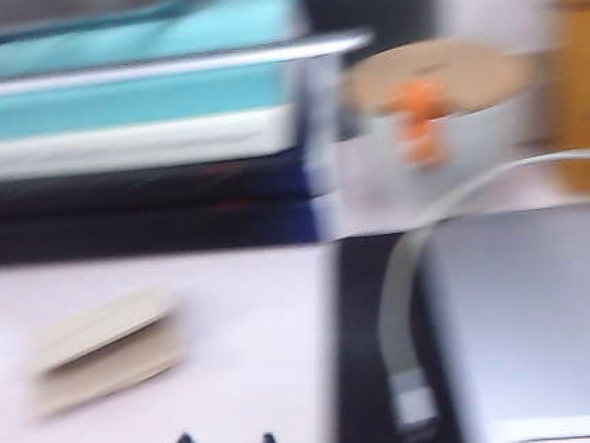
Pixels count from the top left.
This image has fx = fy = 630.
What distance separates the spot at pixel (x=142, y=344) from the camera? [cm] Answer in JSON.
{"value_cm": 32.7}

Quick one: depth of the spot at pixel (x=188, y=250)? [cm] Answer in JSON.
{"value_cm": 38.7}

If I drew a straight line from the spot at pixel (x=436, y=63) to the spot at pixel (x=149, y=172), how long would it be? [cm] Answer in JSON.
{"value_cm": 18.5}

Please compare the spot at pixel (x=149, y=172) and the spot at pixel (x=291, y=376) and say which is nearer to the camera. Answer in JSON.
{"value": "spot at pixel (x=291, y=376)"}

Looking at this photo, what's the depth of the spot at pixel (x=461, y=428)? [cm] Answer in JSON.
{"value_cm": 25.4}

